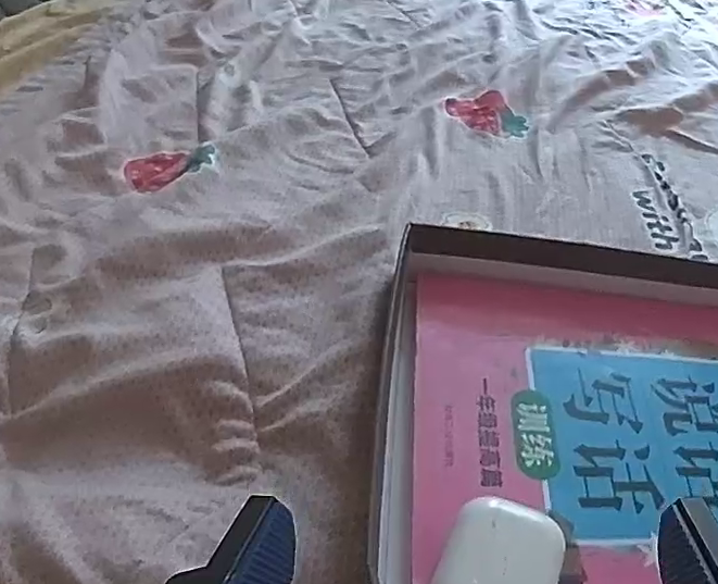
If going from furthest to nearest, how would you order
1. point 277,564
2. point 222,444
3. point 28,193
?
point 28,193
point 222,444
point 277,564

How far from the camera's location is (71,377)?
290 millimetres

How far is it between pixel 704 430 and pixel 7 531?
31.6cm

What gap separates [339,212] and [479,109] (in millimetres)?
195

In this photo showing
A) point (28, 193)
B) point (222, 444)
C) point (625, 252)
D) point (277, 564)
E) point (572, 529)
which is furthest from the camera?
point (28, 193)

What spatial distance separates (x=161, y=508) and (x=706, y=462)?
0.801ft

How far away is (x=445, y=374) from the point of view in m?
0.318

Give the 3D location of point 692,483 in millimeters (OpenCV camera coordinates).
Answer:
(150, 87, 269)

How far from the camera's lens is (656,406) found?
30.5 centimetres

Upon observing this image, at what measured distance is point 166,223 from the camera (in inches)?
14.69

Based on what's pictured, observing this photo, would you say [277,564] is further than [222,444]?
No

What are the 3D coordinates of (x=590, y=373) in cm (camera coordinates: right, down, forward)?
(11.6, 4.1, 32.1)

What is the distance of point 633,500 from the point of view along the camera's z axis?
0.862 ft

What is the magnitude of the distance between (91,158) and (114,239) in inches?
4.30

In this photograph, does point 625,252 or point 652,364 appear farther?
point 625,252

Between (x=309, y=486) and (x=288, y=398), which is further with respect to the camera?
(x=288, y=398)

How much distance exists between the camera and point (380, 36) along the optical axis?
620 millimetres

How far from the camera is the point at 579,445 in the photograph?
0.287 metres

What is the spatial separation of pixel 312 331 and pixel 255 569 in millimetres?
237

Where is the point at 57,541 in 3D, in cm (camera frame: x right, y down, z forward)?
(-11.7, 8.9, 22.2)

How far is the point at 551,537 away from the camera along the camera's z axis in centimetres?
23.1

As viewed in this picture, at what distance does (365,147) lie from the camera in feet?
1.559
